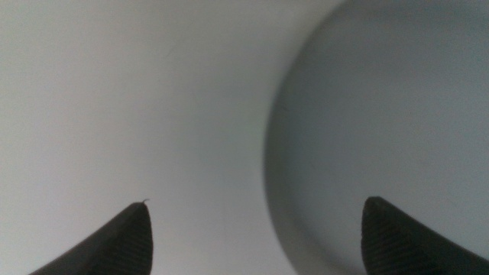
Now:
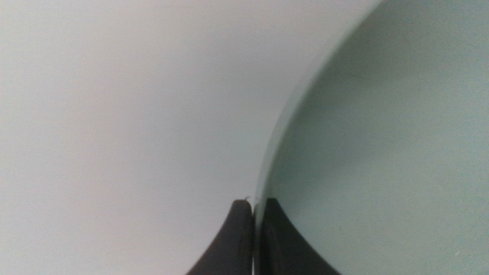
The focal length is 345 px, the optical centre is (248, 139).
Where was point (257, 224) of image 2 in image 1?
on the gripper
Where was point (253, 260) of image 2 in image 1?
on the gripper
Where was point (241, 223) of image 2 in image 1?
on the gripper
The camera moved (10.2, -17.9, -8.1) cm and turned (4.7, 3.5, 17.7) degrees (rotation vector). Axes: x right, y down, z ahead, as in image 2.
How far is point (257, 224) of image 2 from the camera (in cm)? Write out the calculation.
Same point in image 1: it moves with the camera, so can't triangulate
Depth ~ 10.9 cm
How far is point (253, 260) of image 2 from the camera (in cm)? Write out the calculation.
Same point in image 1: it moves with the camera, so can't triangulate
Depth ~ 10.1 cm
